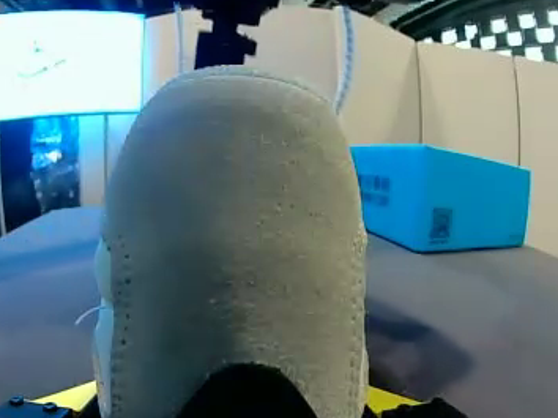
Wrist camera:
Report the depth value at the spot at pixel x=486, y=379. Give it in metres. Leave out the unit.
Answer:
0.148
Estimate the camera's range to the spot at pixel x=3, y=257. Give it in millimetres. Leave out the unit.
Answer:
326
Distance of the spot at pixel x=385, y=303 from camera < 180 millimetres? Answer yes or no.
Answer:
no
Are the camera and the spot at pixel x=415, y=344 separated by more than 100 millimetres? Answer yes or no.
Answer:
yes
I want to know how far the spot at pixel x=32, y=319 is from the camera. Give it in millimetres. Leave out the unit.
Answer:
186
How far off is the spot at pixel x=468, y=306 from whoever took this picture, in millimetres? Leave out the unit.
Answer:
250
